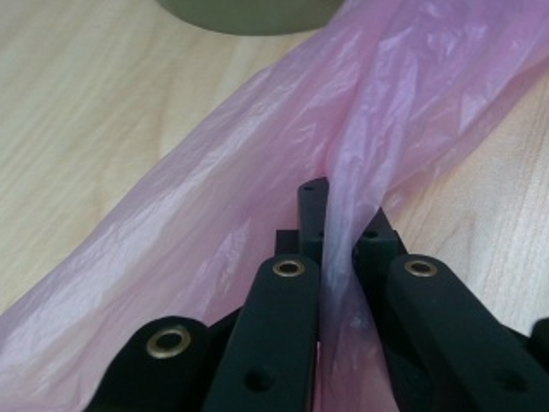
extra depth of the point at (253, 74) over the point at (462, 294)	9.9 centimetres
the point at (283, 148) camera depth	12.7 centimetres
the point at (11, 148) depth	17.0 centimetres
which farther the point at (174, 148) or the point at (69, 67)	The point at (69, 67)
